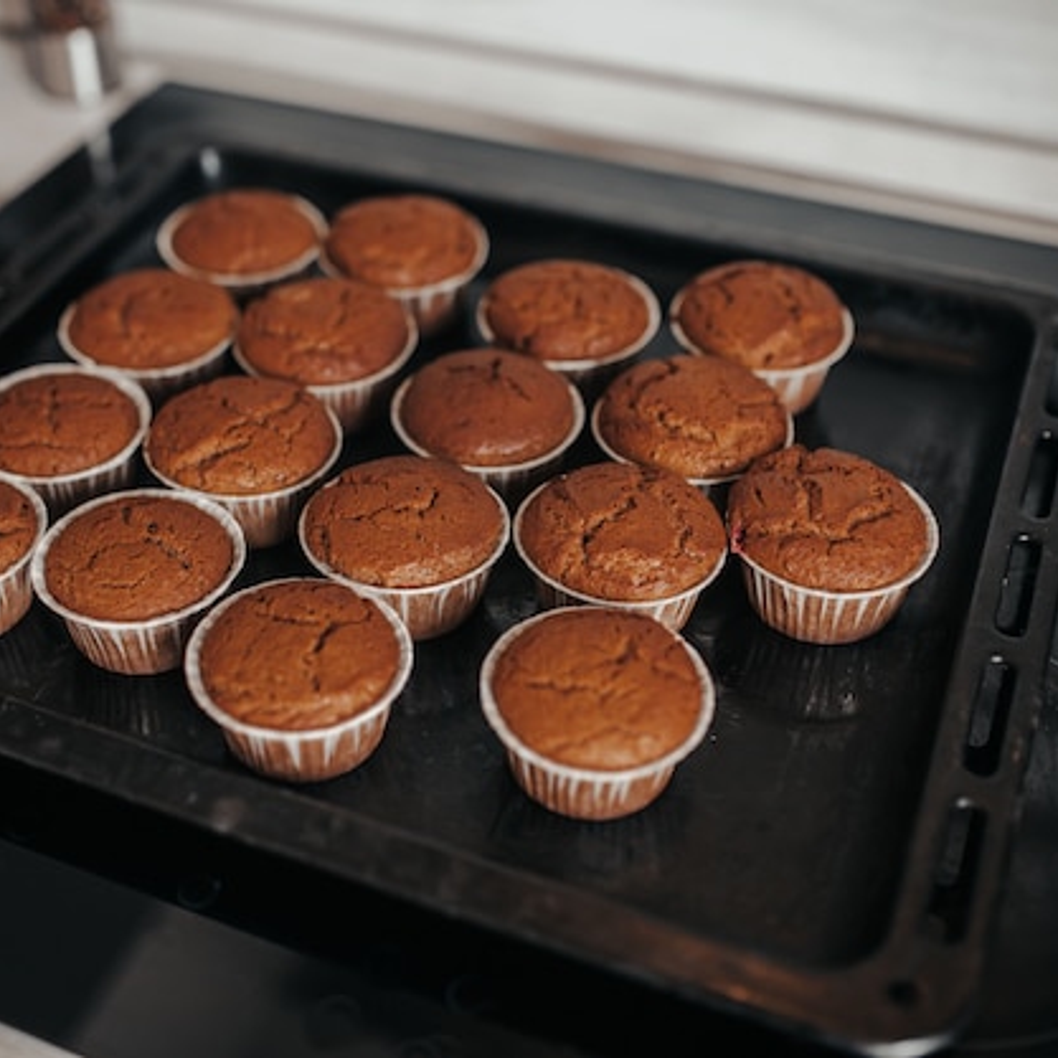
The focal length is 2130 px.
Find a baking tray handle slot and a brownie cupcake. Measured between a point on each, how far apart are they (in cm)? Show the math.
Baking tray handle slot: at (957, 874), depth ≈ 62.1 cm
Brownie cupcake: at (594, 709), depth ≈ 66.5 cm
Gap across the image ≈ 11.1 cm
Depth gap = 66.5 - 62.1 = 4.4 cm
Distance = sqrt(gap across the image^2 + depth gap^2) = sqrt(11.1^2 + 4.4^2) = 11.9 cm
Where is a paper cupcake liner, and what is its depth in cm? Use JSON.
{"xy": [589, 782], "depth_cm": 65.2}
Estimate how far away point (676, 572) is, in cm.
71.5
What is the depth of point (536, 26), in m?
0.962
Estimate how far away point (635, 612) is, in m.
0.704
